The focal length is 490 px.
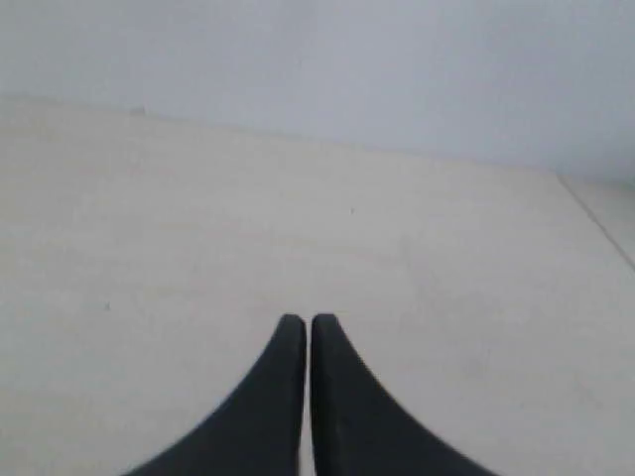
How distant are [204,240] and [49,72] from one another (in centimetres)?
36.5

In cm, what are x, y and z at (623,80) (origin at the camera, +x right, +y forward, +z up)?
(36.8, 59.1, 16.5)

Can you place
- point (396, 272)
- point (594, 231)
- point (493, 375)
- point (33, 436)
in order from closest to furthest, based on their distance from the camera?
point (33, 436)
point (493, 375)
point (396, 272)
point (594, 231)

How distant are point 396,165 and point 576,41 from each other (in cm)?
24.6

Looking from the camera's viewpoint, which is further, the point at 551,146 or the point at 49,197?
the point at 551,146

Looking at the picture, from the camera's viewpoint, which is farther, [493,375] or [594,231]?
[594,231]

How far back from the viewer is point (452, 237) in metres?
0.501

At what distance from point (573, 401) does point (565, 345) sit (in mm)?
56

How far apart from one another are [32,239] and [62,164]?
0.451 feet

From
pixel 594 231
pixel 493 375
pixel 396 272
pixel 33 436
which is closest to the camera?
pixel 33 436

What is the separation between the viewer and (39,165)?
0.513 m

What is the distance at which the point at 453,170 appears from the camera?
0.645m

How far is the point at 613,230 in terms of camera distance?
1.836 feet

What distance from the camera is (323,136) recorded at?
65.0 cm

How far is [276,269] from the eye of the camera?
0.419 metres

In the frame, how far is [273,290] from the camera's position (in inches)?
15.60

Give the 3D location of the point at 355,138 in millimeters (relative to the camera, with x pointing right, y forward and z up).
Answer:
(52, 650, 107)

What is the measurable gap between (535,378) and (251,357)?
20.3 centimetres

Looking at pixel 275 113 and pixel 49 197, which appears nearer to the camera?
pixel 49 197

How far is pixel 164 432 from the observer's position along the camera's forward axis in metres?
0.281

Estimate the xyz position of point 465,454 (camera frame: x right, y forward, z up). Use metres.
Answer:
(0.089, 0.295, -0.141)

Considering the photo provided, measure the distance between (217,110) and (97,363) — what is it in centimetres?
40.2

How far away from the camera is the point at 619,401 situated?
0.346m
